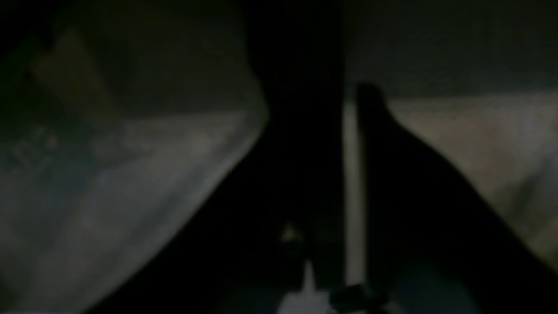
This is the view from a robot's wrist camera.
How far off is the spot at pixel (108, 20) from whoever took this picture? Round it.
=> Around 0.71m.
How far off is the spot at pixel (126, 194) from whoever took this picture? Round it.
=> Around 0.97m.
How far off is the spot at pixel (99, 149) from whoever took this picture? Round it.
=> Around 0.90m.
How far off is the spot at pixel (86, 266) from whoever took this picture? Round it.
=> Around 1.17m.
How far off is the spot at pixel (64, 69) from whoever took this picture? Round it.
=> Around 0.79m.
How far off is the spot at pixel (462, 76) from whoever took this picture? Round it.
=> Around 0.67m.
